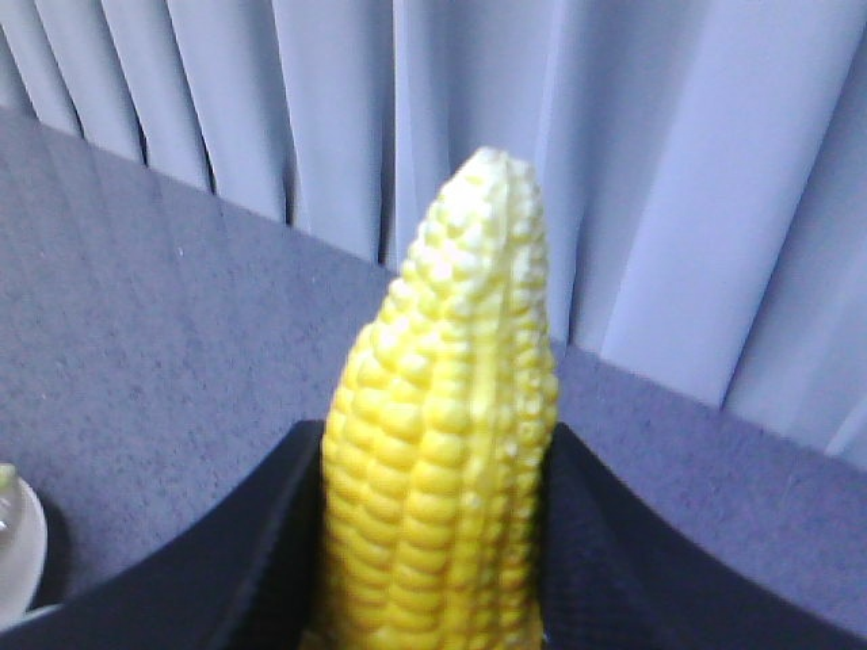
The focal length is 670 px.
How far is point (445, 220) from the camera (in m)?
0.097
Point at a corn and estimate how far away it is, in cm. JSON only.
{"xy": [443, 413], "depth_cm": 9.2}
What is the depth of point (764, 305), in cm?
48.2
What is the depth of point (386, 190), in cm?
65.6
